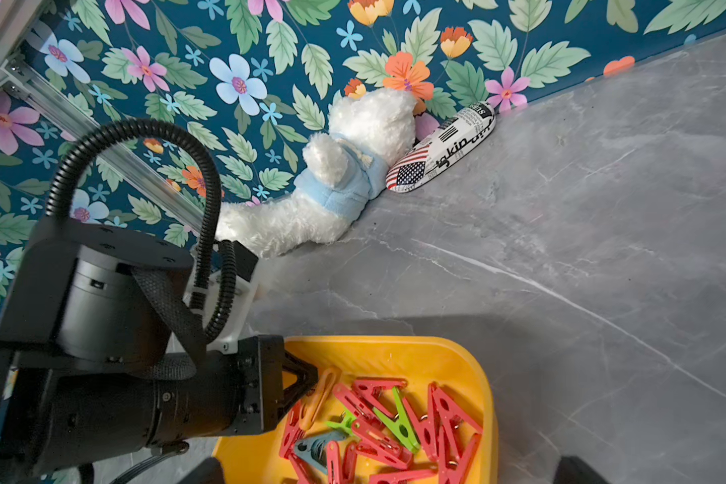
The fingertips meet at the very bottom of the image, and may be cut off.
Would moving the gripper 200 mm in its pointing direction leave it still before the white teddy bear at (x=333, y=188)?
Yes
Along the direction of approach, how far does the orange clothespin at (x=325, y=389) lie ahead of the tips in millimetres?
195 mm
From the hand camera, give the newspaper-print pouch at (x=443, y=151)'s vertical offset from the gripper centerline. (Unit: millimetres)
36 mm up
Which way should the end effector shift to line up with the orange clothespin at (x=325, y=389), left or right?
Left
Along the approach direction, how far must the gripper still advance to reach the newspaper-print pouch at (x=443, y=151) in millimetres?
387 mm
gripper has to go right for the newspaper-print pouch at (x=443, y=151)?
Yes
